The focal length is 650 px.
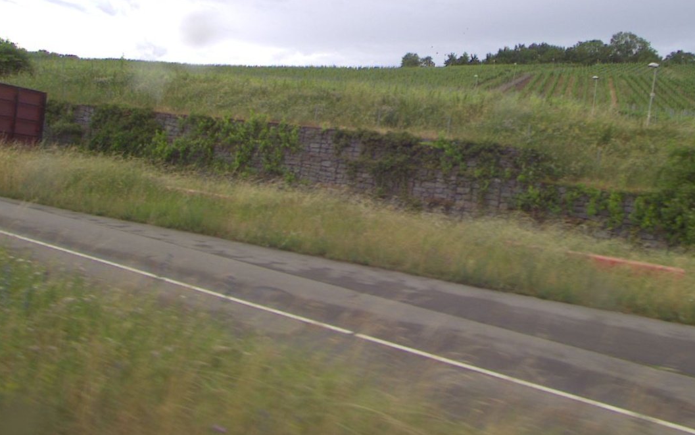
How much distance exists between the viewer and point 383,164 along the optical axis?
863 inches

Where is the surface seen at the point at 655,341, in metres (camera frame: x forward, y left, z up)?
(8.79, -4.29, -1.66)

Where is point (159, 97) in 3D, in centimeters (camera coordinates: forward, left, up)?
(3000, 849, 524)

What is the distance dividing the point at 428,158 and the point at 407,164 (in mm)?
726

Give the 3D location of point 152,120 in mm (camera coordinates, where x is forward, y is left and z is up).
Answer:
(27461, 8066, 3887)

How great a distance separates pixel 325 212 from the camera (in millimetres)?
14833

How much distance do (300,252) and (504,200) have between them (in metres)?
9.23

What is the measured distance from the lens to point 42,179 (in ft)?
55.8

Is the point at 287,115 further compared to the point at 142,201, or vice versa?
the point at 287,115

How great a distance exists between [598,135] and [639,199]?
5122 millimetres

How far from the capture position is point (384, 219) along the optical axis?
50.8 feet

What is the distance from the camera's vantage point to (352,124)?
25.3m

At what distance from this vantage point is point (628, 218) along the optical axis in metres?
17.8

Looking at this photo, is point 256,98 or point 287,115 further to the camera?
point 256,98

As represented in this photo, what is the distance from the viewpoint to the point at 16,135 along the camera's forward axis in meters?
26.7

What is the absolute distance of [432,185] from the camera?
21.2 metres

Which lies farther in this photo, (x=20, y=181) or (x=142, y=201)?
(x=20, y=181)

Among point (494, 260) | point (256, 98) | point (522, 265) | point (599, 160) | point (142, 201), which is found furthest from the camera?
point (256, 98)

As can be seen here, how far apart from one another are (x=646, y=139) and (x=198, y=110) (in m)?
17.8

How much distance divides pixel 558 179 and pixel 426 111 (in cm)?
662

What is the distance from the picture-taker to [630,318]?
10.4 metres

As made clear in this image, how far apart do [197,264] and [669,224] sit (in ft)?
42.1

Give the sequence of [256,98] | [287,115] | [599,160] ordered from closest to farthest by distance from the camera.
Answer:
[599,160] → [287,115] → [256,98]
